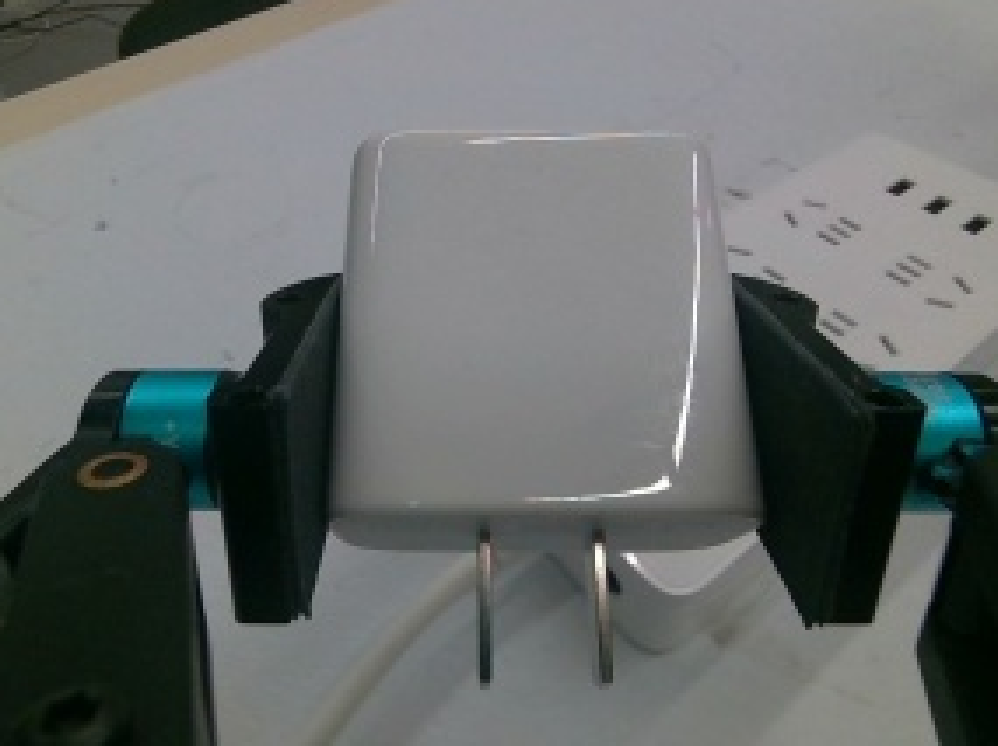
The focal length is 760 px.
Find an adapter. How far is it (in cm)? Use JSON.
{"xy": [541, 422], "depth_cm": 8.9}
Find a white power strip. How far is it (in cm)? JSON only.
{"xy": [929, 257], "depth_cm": 24.8}
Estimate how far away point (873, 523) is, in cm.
7.3
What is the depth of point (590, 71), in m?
0.406
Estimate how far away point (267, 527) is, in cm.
7.6
